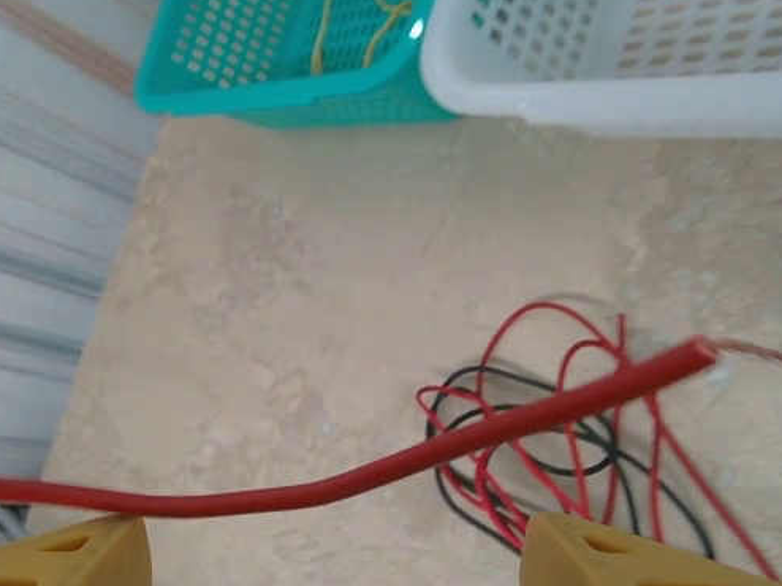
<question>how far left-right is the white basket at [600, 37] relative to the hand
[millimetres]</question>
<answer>140 mm to the right</answer>
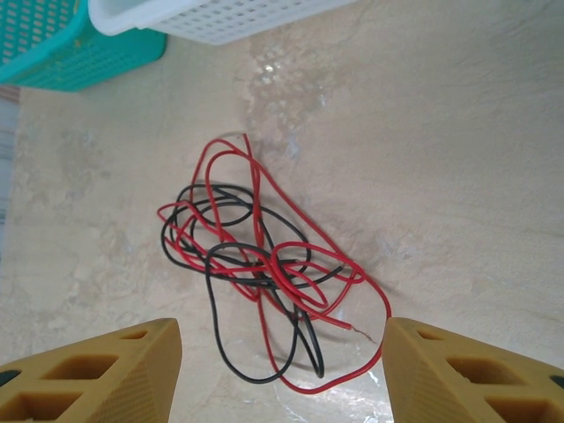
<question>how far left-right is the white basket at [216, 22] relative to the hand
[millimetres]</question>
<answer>53 mm to the left</answer>
